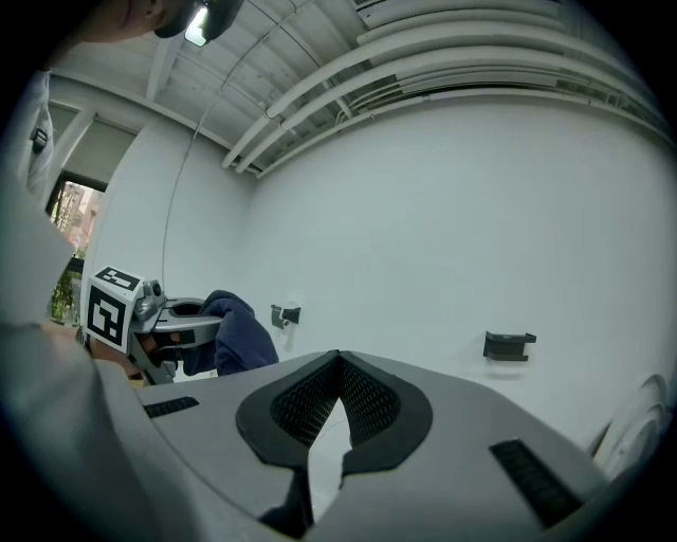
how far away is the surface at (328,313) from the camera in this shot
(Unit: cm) 84.4 cm
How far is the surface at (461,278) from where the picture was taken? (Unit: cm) 54.3 cm
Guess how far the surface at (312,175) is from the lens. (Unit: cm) 118.7 cm
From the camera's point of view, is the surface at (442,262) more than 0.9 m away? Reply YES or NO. NO
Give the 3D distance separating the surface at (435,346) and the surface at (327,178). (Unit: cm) 122.2 cm
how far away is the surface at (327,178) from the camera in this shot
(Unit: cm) 107.7 cm
